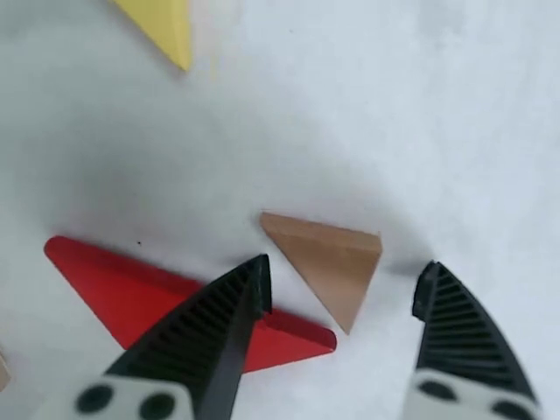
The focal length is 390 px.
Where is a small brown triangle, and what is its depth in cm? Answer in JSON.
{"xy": [328, 256], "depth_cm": 11.0}
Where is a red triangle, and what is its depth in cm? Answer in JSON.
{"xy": [148, 297], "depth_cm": 12.0}
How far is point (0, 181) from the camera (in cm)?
11.4
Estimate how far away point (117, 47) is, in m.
0.093
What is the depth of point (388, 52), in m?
0.089
